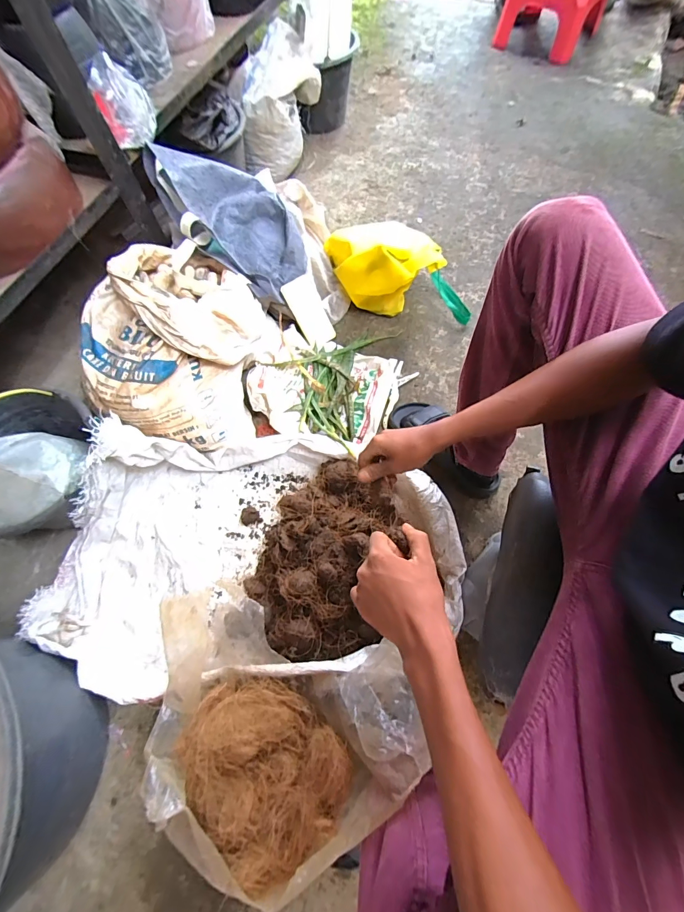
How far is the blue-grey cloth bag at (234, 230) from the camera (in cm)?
85.5
